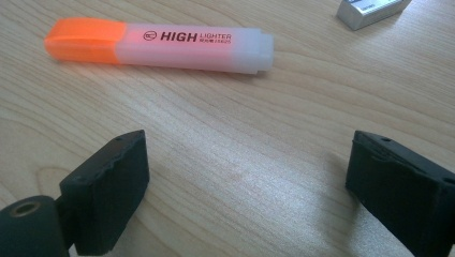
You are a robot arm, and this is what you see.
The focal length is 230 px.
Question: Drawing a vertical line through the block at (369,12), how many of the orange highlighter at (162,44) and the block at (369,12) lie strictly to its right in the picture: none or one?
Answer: none

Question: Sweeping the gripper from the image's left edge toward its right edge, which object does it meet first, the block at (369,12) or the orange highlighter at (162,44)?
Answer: the orange highlighter

